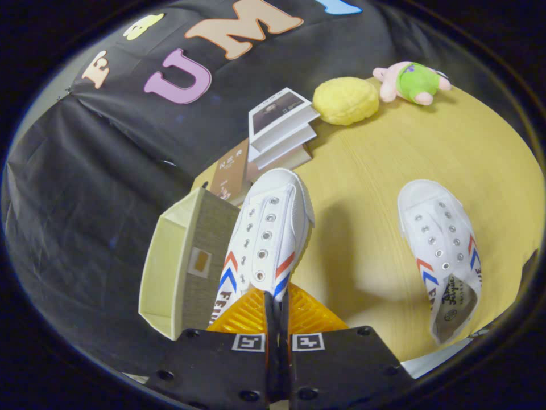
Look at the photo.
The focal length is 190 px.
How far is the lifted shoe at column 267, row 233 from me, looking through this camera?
about 0.143 metres
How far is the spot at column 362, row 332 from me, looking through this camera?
about 0.059 metres
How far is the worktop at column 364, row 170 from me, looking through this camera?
about 0.310 metres
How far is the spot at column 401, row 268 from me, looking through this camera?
about 0.192 metres
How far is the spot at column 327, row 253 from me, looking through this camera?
about 0.280 metres
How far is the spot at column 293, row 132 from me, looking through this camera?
about 0.375 metres
